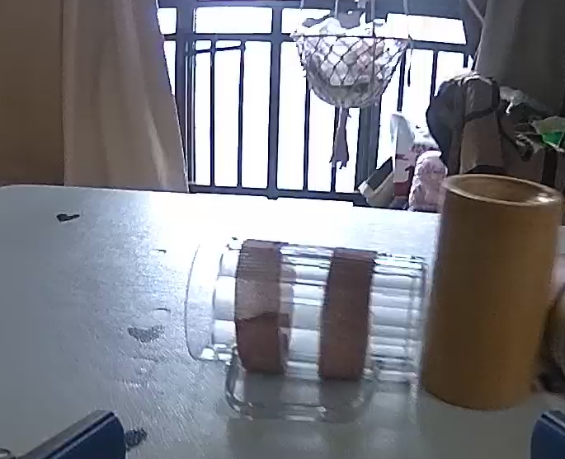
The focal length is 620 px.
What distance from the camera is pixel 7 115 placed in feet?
8.790

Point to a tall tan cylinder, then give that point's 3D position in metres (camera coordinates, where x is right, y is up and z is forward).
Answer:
[495, 291], at (0.111, -0.032, 0.307)

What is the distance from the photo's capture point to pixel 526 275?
0.304m

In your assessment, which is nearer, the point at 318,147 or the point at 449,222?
the point at 449,222

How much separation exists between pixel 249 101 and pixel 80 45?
0.802 meters

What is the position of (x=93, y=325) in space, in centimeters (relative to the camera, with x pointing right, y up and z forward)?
(-13.1, -6.5, 40.8)

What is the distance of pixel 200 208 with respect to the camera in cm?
67.1

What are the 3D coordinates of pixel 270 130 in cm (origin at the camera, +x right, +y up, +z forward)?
(-5.4, 44.0, 271.9)

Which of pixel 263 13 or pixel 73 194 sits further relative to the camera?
pixel 263 13

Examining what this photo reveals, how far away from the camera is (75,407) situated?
318 mm

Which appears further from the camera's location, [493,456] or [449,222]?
[449,222]

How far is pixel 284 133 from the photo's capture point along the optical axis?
2.726m

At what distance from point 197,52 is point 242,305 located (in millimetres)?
2534

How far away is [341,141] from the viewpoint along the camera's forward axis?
2495mm

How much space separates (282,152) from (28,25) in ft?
4.349

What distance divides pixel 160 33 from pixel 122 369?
2.477 meters

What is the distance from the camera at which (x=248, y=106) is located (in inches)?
107.22

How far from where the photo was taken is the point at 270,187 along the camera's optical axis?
2.796 metres
